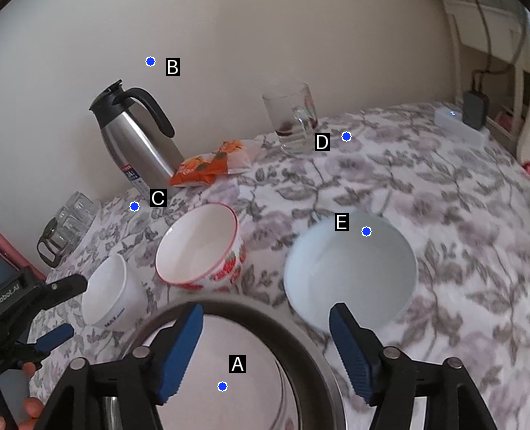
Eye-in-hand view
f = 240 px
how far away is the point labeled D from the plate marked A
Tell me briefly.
Roughly 42.2 cm.
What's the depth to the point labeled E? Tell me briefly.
That's 20.7 cm.
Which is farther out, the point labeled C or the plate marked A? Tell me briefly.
Farther: the point labeled C
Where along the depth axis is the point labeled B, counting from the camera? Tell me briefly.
Its depth is about 40.0 cm.
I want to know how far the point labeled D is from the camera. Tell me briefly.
Depth: 39.8 cm.
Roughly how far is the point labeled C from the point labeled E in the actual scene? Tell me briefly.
About 53.1 cm apart.
